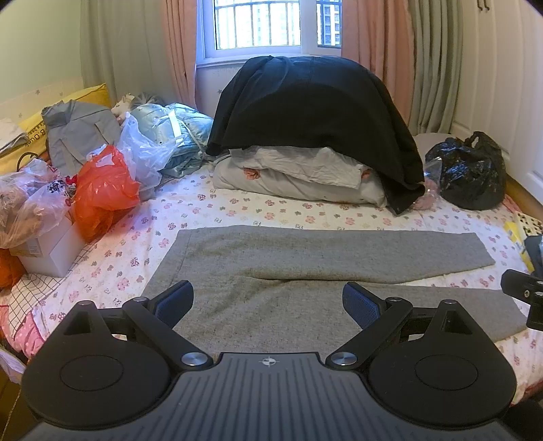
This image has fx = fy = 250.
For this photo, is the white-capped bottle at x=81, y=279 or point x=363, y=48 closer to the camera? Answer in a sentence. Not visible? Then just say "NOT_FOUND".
NOT_FOUND
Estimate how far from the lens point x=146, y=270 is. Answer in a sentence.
It's 0.523 metres away.
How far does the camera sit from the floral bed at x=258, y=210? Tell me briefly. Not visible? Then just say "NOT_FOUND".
0.710 metres, roughly.
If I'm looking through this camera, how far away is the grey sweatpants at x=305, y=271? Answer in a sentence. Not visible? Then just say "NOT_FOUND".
The depth is 0.486 metres.
